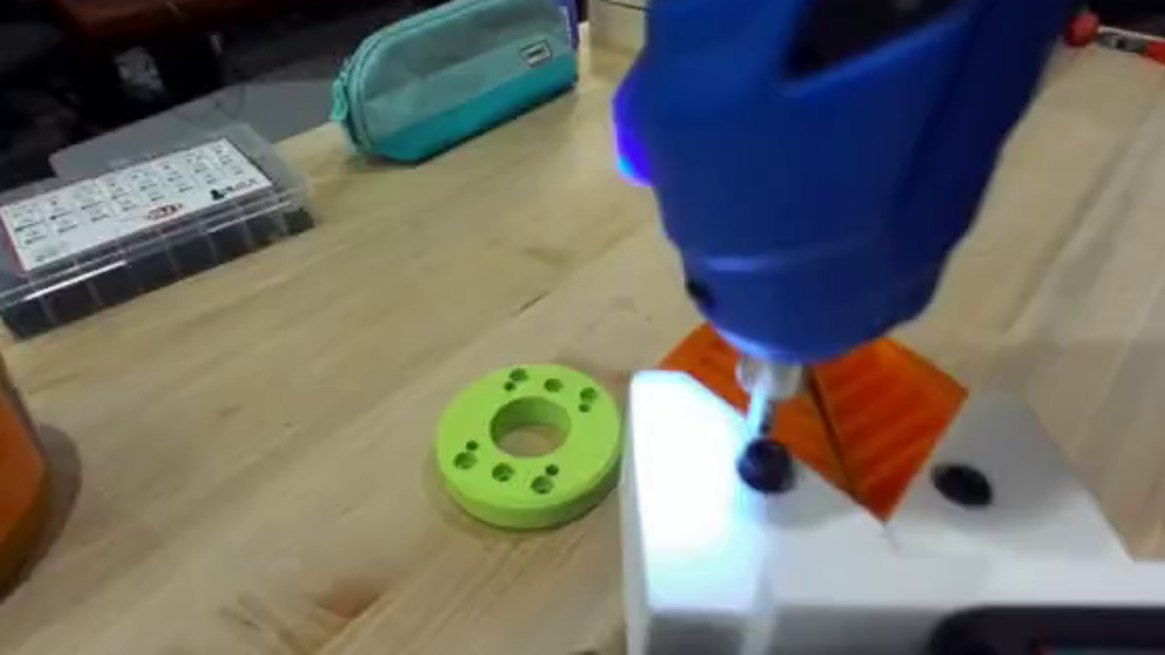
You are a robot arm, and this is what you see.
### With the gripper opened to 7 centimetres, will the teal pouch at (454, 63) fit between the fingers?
nope

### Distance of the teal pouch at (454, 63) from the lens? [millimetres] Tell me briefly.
The depth of the teal pouch at (454, 63) is 626 millimetres.

